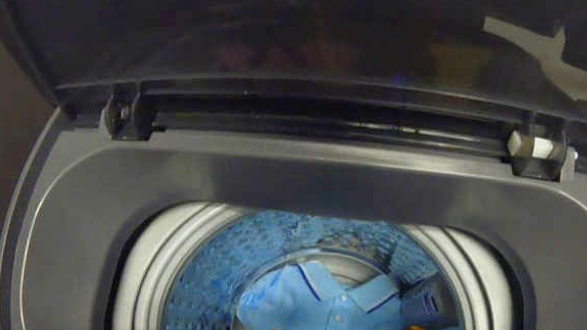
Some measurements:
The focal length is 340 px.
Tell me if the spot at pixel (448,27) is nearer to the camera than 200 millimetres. yes
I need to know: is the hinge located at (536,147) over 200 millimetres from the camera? no
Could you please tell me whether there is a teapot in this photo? No, there isn't.
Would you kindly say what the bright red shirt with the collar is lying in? The shirt is light blue, and it's in a washing machine drum.
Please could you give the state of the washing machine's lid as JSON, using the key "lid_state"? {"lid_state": "open"}
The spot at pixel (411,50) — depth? about 125 millimetres
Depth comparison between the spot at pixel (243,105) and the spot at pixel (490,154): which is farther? the spot at pixel (243,105)
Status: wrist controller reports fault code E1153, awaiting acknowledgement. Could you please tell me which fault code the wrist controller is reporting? The wrist controller is reporting fault code E1153.
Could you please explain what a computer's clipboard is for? It temporarily holds copied or cut content so that it can be pasted elsewhere.
